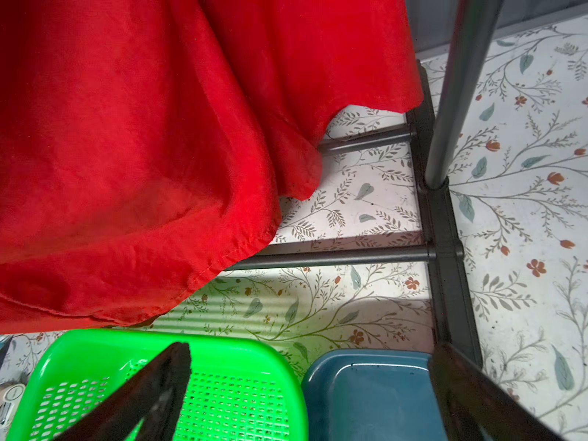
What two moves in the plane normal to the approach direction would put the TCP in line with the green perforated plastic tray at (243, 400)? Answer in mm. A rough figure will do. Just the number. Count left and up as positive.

[+89, -249]

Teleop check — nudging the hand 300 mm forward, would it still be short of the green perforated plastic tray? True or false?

False

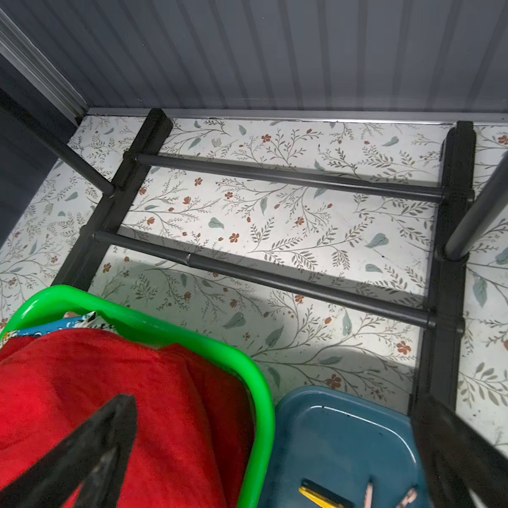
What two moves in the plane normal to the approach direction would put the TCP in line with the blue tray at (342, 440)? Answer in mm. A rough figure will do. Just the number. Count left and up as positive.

[-69, -224]

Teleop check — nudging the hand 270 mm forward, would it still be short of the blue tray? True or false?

False

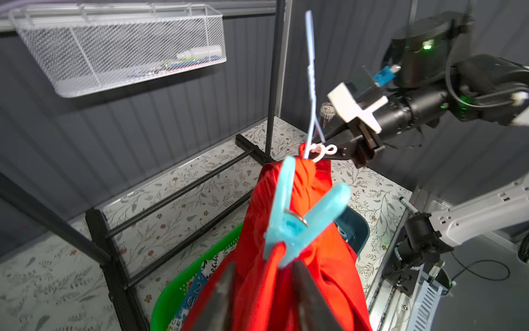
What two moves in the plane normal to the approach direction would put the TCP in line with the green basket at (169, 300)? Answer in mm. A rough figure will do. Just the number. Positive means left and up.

[+185, -297]

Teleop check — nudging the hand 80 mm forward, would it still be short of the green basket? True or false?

True

